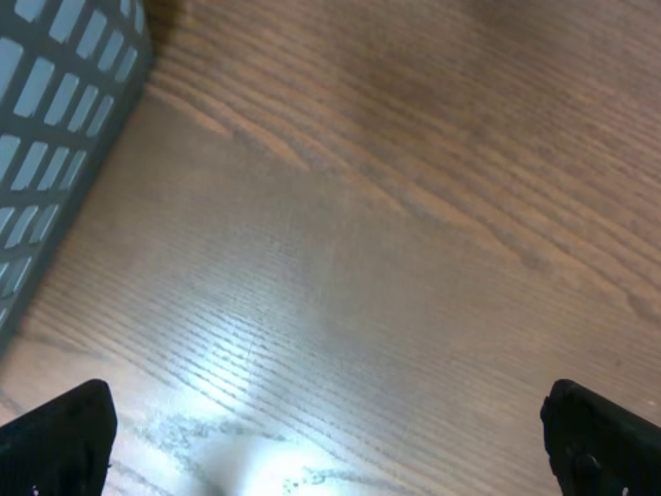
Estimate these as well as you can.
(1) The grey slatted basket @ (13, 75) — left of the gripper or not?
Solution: yes
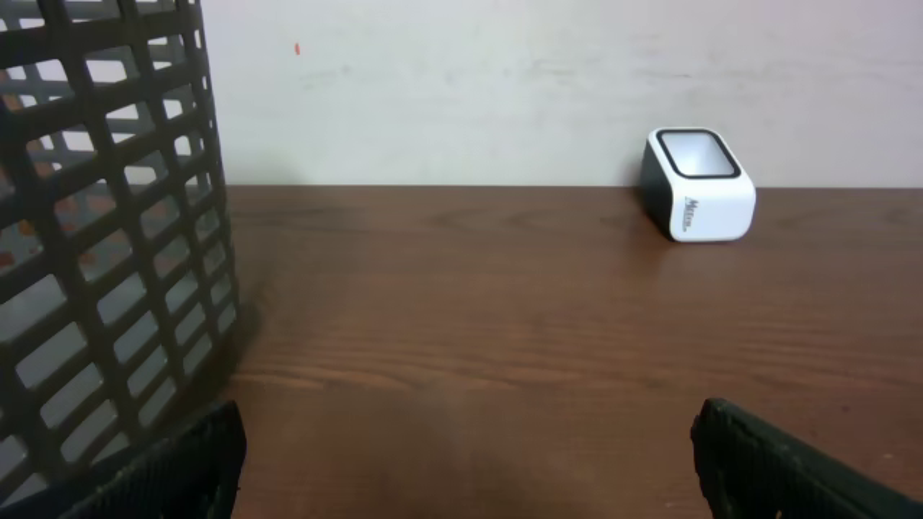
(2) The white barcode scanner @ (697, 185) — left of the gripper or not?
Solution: no
